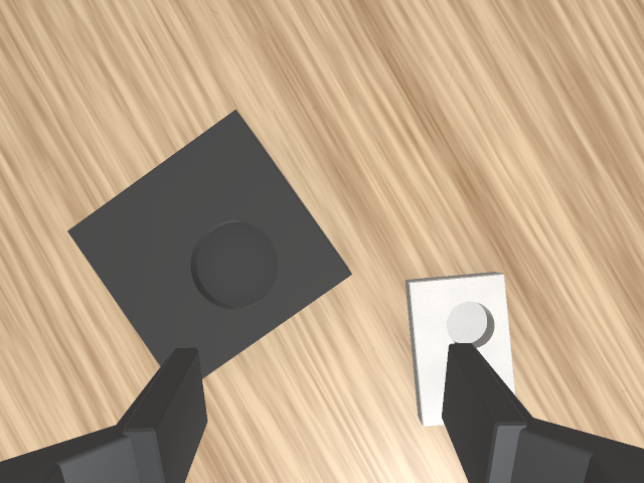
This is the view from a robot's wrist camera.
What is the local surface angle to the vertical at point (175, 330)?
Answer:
90 deg
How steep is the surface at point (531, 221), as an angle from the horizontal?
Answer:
0 deg
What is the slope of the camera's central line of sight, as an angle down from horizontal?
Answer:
88 deg
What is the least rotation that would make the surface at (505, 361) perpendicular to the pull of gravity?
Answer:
0 deg
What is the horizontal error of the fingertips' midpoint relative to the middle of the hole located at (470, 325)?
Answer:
70 millimetres
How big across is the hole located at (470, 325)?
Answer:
23 millimetres
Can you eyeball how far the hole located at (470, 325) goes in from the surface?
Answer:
9 millimetres
